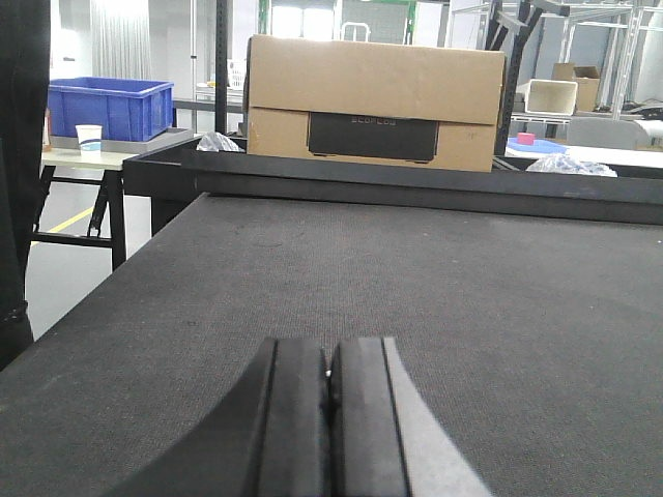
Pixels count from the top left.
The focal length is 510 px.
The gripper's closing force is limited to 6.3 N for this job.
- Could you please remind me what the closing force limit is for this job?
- 6.3 N
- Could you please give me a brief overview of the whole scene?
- A gripper points out over a wide, empty dark surface in what looks like a workshop or lab. Beyond it are a large brown box, a blue crate and a cup, with tables, posts and bright windows or curtains in the background.
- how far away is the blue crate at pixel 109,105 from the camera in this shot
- 143.0 cm
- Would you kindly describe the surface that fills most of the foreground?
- It is a wide, flat, dark grey surface with a matte look.
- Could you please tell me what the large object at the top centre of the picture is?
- A cardboard box
